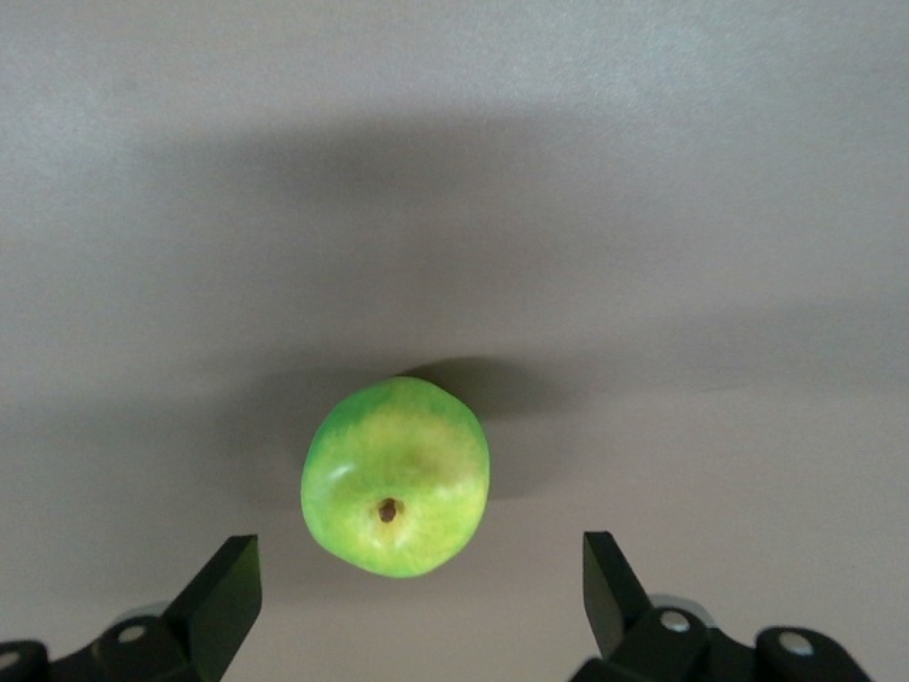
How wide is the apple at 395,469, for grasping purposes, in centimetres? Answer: 7.5 cm
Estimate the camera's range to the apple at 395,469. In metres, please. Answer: 0.211 m
